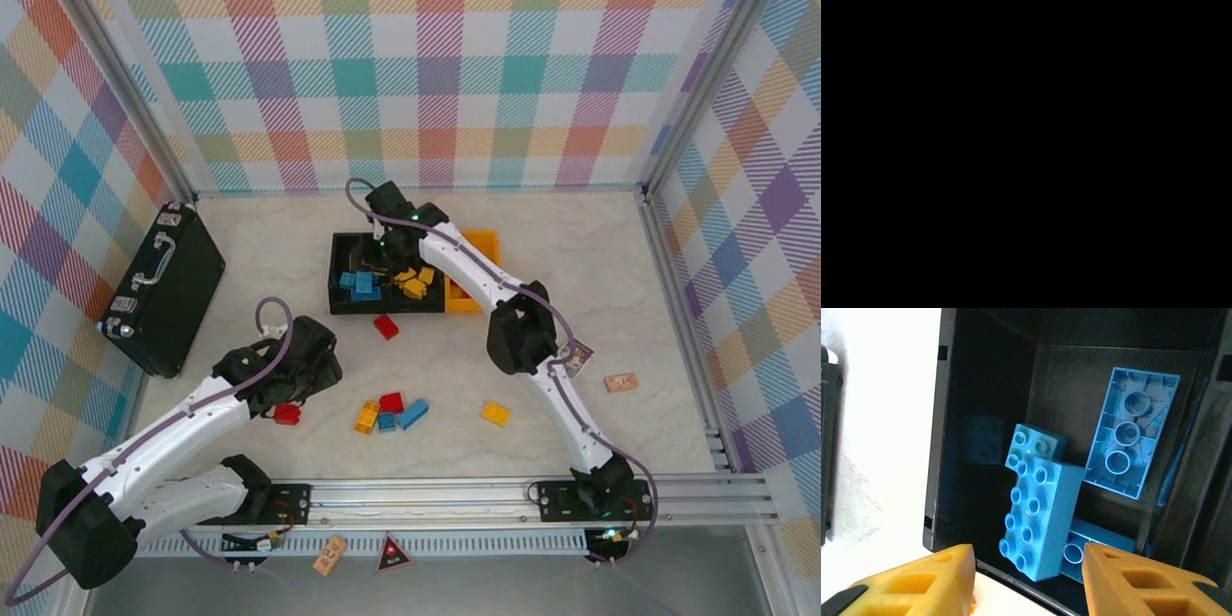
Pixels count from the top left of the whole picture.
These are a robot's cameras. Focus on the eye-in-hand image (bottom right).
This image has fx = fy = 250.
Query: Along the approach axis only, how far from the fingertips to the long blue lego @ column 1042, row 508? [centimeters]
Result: 4.6 centimeters.
